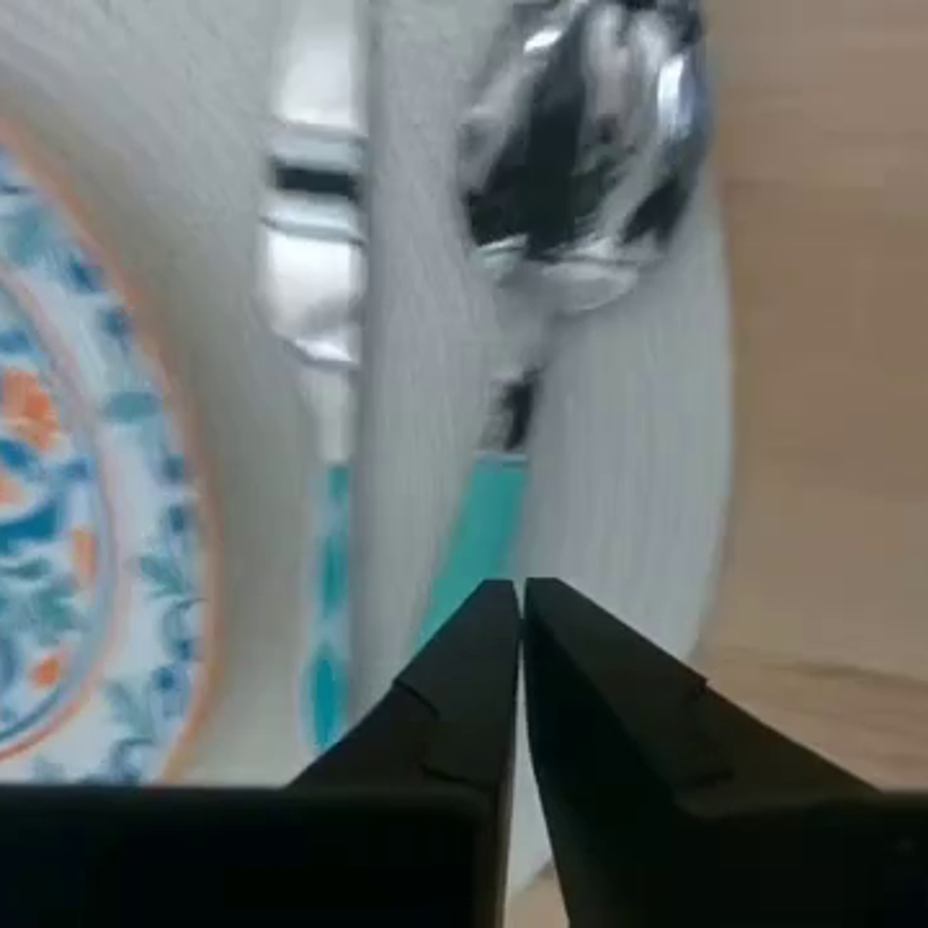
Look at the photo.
Q: If the arm must grab whichever item is horizontally nearer the left edge of the image, which does it take, the teal-striped handle at [331, 656] or the spoon at [589, 117]?
Options: the teal-striped handle | the spoon
A: the teal-striped handle
Q: If the centre marker had to be moved to sit on the knife at [313, 248], should the marker go left or right?
Options: right | left
A: left
Q: If the image is revealed gradually from the bottom up, which of the teal handle at [491, 511] or the knife at [313, 248] appears last?
Options: the teal handle | the knife
A: the knife
Q: Spin the picture a full turn in its own plane. Which side of the knife at [313, 248] is the spoon at [589, 117] on then, left or right?
Options: right | left
A: right
Q: If you pan a magnifier upward starting at the photo's bottom edge, which of the spoon at [589, 117] or the teal handle at [491, 511] does it pass over first?
Options: the spoon | the teal handle
A: the teal handle
Q: When a scanner sweeps this picture from top to bottom, does it reach the knife at [313, 248] earlier than the teal-striped handle at [331, 656]?
Options: no | yes
A: yes
